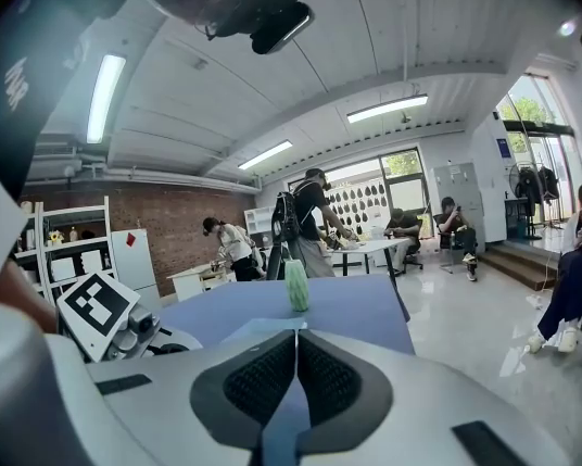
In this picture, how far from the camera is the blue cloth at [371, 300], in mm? 360 mm, roughly.
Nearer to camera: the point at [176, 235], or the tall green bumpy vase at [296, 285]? Looks like the tall green bumpy vase at [296, 285].
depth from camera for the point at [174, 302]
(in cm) Its depth is about 271.1 cm.
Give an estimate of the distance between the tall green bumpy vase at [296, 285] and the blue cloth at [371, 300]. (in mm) They're about 193 mm apart.
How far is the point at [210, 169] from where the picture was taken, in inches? Looks like 131.2 in.
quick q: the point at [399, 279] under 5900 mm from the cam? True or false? True.
